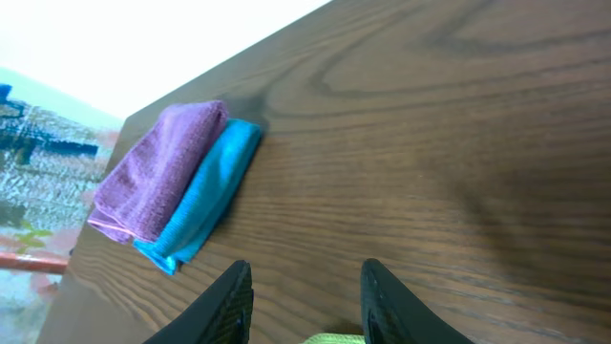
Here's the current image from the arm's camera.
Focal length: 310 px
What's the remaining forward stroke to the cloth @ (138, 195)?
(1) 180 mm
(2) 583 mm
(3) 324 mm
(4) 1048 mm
1
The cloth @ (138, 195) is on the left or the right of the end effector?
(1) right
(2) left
2
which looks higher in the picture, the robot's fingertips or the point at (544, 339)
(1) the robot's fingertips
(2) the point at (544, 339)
1
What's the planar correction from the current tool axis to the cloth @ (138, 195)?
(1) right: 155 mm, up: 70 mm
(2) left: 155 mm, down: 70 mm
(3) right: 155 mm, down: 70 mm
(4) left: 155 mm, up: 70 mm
2
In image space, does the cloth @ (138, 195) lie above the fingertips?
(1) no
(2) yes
2
